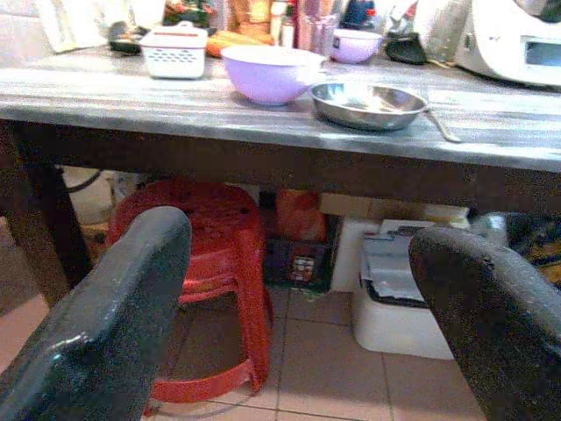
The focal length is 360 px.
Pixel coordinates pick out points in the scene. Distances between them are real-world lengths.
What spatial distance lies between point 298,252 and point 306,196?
7.28 inches

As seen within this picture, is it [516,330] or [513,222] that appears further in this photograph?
[513,222]

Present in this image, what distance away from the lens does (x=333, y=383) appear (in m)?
0.907

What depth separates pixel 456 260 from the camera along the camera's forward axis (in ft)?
0.271

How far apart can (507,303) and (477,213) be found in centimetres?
114.9

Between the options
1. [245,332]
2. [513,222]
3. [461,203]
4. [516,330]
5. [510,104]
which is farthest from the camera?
[513,222]

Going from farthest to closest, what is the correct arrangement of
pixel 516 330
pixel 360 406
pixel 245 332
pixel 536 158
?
1. pixel 360 406
2. pixel 245 332
3. pixel 536 158
4. pixel 516 330

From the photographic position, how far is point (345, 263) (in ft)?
3.560

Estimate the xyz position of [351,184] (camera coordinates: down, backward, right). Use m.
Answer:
(-0.034, -0.466, 0.088)

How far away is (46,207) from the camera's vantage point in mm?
570

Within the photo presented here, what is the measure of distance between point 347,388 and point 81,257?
692 mm

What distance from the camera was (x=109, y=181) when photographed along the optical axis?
1.046 m

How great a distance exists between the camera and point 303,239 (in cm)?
109.8

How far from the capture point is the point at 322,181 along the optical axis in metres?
0.467

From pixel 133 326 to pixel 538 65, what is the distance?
890mm

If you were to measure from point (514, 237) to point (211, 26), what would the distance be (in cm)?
101.0

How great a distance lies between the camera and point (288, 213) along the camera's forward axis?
3.487ft

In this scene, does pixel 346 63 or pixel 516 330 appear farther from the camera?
pixel 346 63

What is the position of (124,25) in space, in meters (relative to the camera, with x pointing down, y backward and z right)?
(-0.505, -0.969, -0.434)

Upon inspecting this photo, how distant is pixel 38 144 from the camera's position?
0.491 metres

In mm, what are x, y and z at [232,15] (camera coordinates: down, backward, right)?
(-487, -886, -127)

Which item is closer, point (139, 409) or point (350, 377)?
point (139, 409)

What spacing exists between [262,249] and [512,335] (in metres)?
0.666
